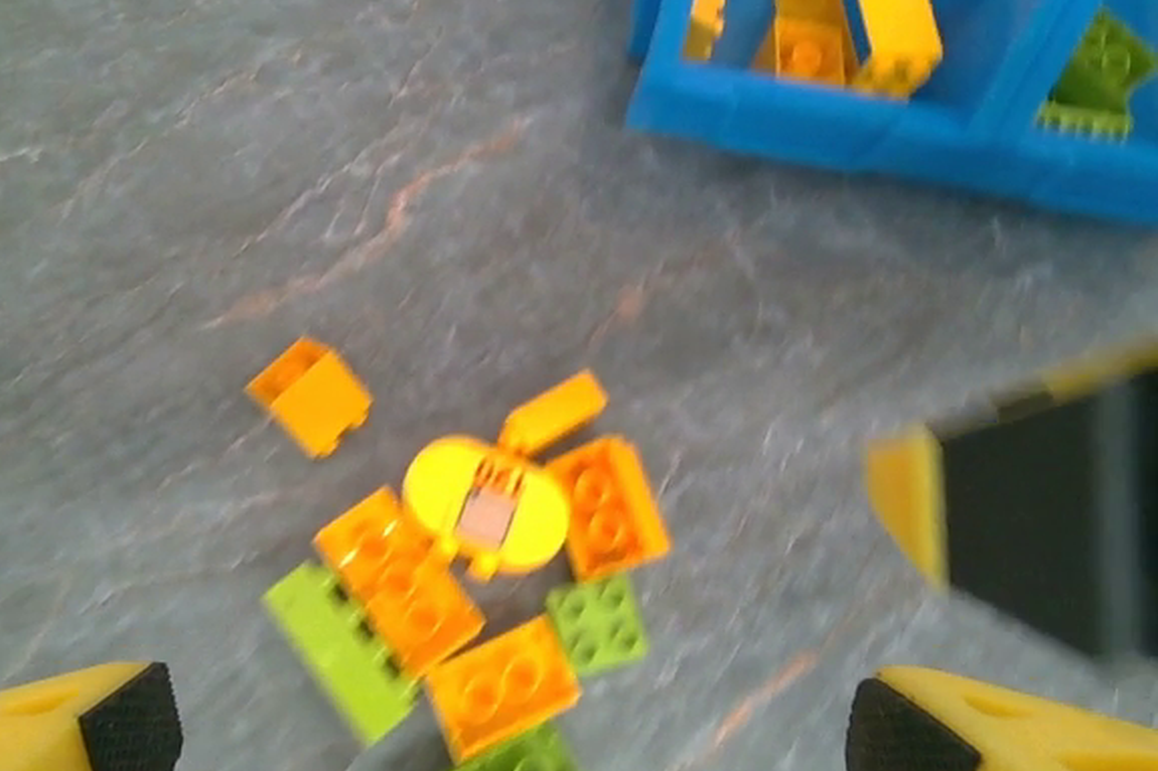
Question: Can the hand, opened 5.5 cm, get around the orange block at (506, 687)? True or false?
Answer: True

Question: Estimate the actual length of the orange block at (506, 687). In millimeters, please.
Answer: 50 mm

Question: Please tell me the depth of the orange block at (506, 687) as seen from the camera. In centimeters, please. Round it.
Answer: 28 cm

